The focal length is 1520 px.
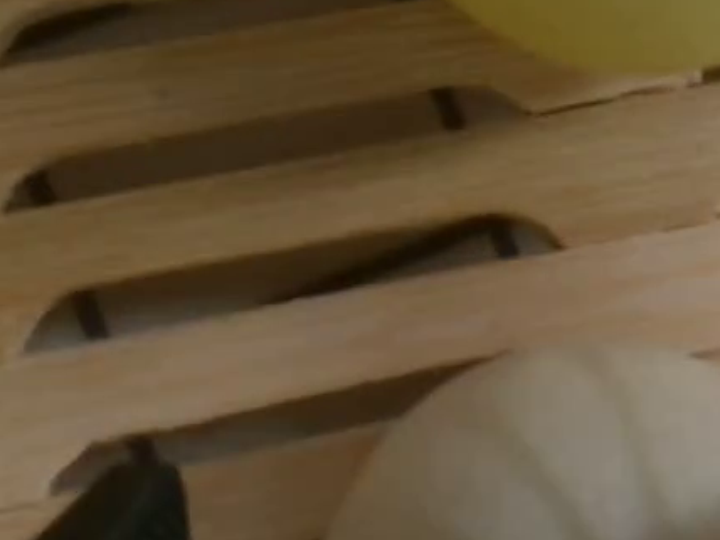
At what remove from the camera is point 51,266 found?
0.473ft

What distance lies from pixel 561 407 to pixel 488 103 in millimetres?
39

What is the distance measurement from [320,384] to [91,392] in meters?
0.021

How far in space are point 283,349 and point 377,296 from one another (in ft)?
0.034

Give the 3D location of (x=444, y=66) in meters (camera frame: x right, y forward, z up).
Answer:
(0.008, 0.148, 0.020)

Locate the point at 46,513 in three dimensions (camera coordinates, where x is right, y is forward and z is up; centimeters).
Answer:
(-2.9, 14.3, -2.2)

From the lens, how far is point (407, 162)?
0.487ft

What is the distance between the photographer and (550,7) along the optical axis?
0.421ft

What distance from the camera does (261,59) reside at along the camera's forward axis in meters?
0.146

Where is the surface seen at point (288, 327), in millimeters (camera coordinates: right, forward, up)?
(-7, 147, -5)

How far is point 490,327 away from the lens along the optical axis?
149 millimetres

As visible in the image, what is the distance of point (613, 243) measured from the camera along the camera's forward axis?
0.151 metres

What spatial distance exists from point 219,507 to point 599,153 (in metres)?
0.050

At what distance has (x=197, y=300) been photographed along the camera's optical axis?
0.485ft

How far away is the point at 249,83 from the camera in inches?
5.76

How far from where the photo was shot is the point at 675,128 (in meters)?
0.152
